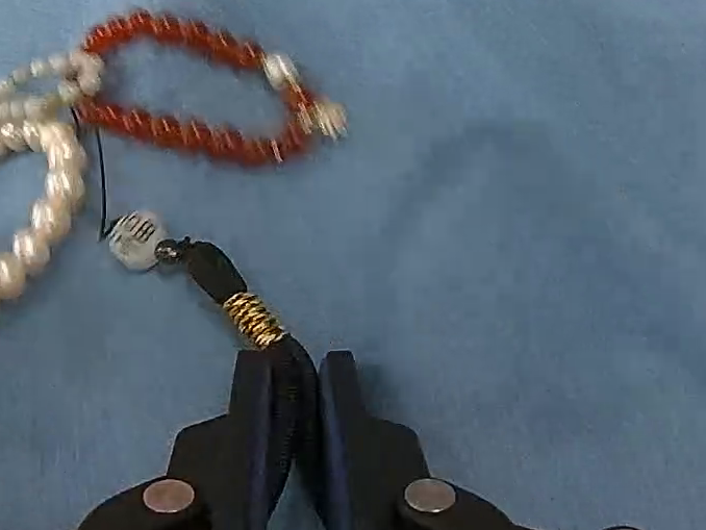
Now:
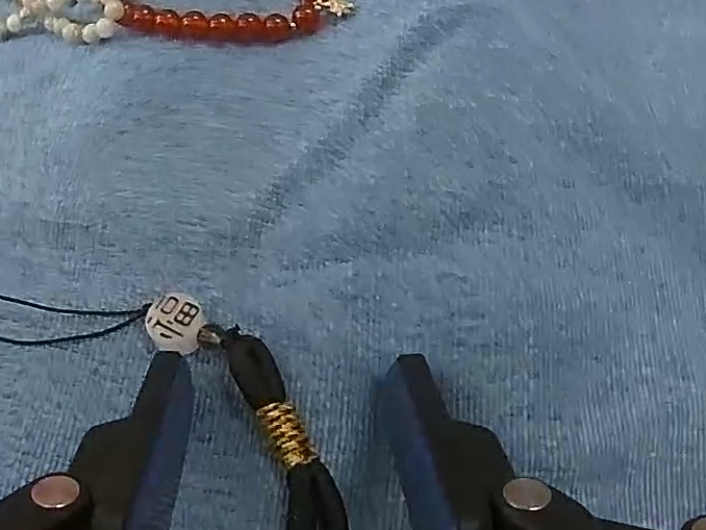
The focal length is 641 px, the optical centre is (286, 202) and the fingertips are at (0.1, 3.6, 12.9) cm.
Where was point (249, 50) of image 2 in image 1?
[234, 182]
